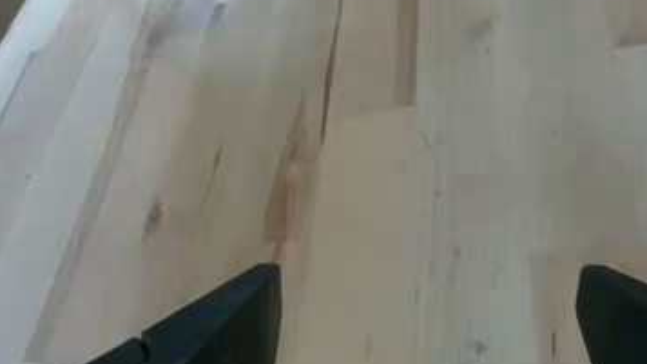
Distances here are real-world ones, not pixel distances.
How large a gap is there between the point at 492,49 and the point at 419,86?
0.037 m

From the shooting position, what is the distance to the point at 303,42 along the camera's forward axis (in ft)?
1.038

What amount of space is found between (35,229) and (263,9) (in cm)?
17.1

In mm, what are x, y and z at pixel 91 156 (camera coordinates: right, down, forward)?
(-124, -14, 328)

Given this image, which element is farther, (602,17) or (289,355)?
(602,17)

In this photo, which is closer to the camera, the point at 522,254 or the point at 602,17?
the point at 522,254

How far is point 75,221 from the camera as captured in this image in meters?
0.303

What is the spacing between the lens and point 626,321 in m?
0.085

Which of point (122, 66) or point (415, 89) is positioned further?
point (122, 66)

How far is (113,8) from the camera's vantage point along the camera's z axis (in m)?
0.412

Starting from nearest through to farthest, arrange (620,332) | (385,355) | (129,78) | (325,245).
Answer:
1. (620,332)
2. (385,355)
3. (325,245)
4. (129,78)

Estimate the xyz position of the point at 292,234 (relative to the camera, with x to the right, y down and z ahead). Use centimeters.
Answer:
(-1.2, 2.2, 24.8)

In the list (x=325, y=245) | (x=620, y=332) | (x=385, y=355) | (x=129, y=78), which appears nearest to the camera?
(x=620, y=332)

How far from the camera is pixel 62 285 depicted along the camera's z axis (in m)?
0.282

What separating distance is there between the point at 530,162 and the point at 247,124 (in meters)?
0.141

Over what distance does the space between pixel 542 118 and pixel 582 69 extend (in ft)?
0.098

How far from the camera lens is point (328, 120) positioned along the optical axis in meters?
0.277

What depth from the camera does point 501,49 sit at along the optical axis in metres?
0.262

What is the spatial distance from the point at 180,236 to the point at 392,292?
0.106 meters

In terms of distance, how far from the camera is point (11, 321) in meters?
0.280

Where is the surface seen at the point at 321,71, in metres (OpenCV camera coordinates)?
(0.000, -0.056, 0.299)

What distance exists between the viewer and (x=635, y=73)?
0.748 ft

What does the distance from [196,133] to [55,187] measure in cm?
8.4
